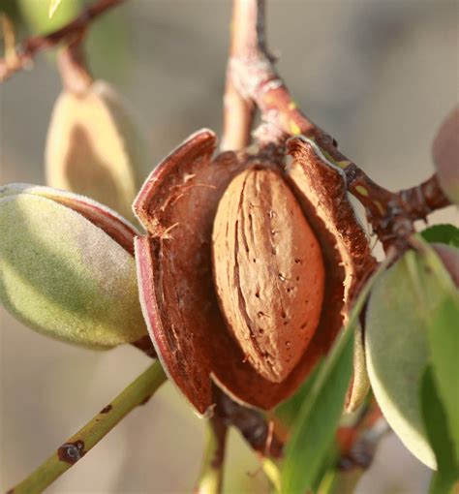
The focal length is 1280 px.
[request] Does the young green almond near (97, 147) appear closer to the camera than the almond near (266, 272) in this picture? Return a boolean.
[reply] false
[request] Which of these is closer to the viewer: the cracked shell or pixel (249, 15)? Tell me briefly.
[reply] Closer: the cracked shell
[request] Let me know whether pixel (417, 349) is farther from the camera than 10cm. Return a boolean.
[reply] true
